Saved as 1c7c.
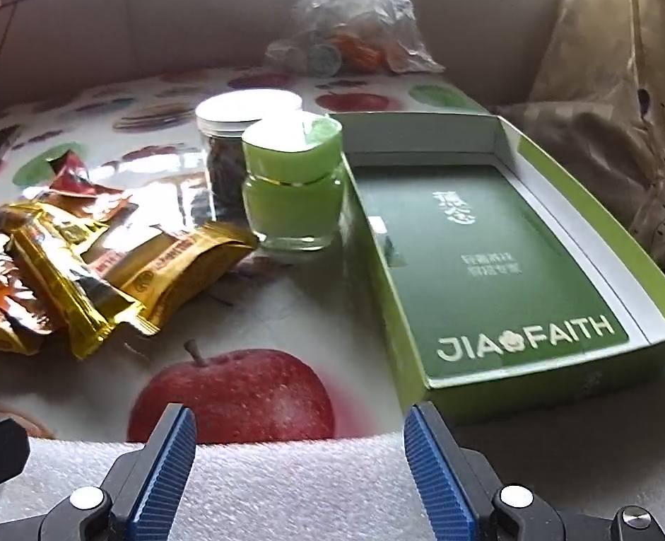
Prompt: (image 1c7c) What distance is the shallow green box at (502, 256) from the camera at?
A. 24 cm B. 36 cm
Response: A.

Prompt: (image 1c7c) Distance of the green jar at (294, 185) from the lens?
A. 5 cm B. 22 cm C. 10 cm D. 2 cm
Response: B.

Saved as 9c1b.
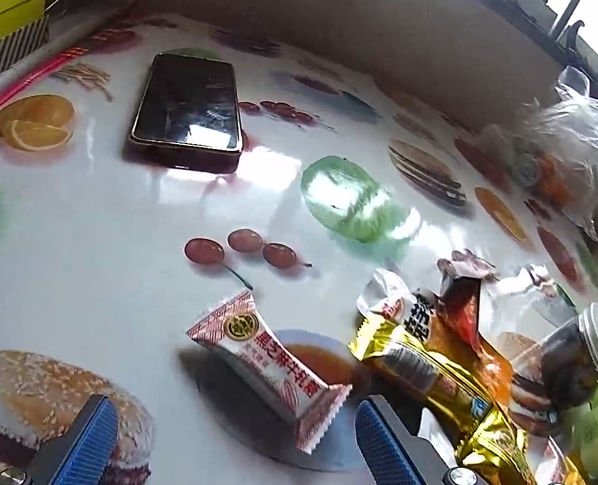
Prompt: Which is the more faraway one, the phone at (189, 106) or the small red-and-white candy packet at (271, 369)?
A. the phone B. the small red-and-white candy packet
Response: A.

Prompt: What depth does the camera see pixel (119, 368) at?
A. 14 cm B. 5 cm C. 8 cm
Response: A.

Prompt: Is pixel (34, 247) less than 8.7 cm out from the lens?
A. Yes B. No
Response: B.

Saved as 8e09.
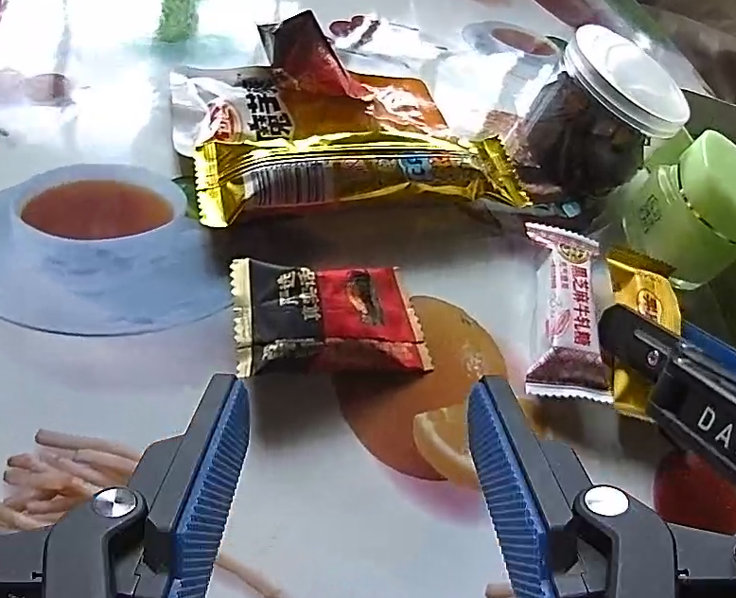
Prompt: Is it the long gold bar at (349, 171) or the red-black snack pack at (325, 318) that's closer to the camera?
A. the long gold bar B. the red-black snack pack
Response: B.

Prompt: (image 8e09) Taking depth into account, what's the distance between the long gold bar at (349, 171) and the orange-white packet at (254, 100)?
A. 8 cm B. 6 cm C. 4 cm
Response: B.

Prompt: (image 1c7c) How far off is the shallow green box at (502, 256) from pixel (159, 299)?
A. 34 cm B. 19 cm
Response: B.

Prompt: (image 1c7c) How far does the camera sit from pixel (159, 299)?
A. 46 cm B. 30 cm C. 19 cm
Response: C.

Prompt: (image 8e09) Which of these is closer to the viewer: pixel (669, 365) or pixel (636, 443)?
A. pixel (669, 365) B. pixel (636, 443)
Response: A.

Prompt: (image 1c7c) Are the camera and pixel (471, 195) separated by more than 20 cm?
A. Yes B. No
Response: A.

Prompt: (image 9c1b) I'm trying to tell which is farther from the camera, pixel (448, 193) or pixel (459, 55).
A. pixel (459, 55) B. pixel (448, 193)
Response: A.

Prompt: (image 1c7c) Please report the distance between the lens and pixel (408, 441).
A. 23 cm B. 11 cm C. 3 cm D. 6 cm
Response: B.

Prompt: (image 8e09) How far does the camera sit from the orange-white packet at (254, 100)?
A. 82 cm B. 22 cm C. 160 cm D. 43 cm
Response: B.

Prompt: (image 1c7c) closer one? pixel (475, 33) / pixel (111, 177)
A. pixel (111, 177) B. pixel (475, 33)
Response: A.

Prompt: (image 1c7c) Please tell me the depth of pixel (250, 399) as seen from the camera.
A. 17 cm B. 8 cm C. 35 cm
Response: A.

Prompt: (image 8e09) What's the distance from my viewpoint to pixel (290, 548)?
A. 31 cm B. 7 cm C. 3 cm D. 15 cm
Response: D.

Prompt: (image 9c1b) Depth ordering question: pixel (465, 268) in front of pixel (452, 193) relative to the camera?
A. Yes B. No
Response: A.

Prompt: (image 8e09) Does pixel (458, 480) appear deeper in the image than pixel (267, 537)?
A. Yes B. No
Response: A.

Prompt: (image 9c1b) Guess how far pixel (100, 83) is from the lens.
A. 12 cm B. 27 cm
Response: B.

